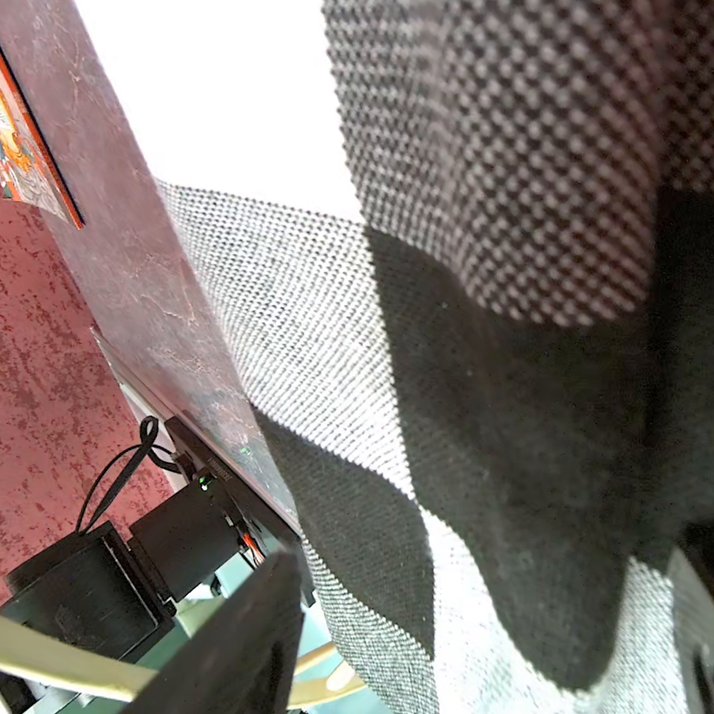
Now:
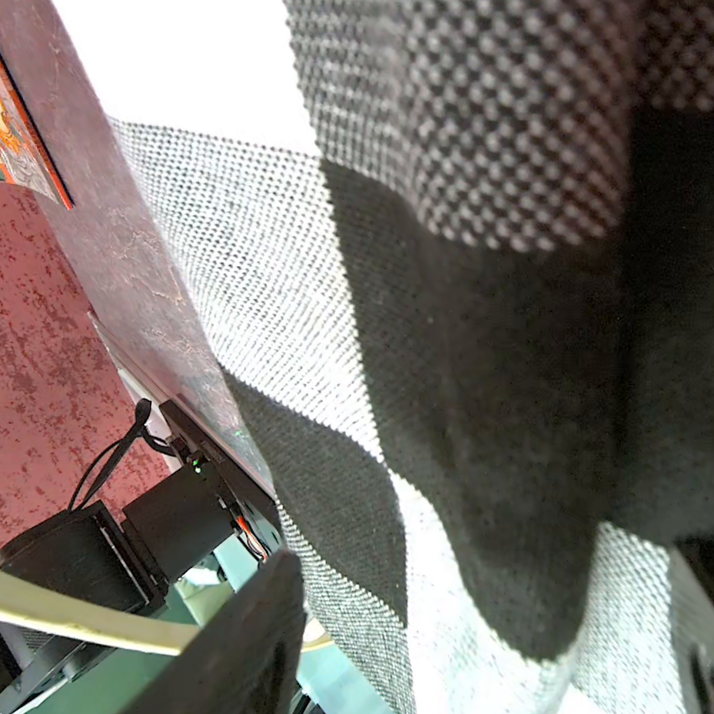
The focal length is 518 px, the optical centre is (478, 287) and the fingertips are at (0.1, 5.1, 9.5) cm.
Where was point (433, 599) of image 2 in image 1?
[462, 631]
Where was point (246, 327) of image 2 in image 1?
[281, 371]
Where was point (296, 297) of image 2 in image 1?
[333, 345]
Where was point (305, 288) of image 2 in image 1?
[343, 338]
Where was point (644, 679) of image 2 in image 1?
[671, 706]
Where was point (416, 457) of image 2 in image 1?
[449, 496]
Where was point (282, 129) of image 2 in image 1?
[328, 198]
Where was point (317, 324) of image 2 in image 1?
[353, 370]
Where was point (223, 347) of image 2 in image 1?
[256, 389]
